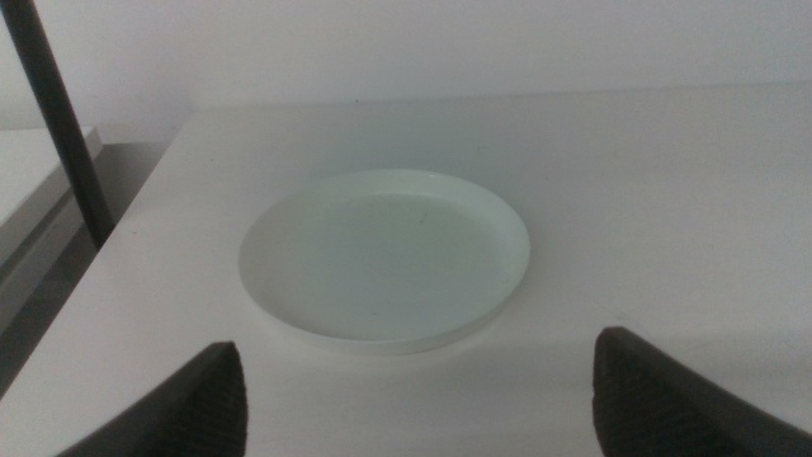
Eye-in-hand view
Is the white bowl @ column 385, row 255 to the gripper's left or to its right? From what I can see, left.
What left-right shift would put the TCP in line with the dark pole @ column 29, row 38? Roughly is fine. 24 cm to the left, more or less.
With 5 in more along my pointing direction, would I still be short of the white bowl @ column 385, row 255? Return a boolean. True
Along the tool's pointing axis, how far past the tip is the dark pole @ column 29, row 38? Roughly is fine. 27 cm in the pointing direction.
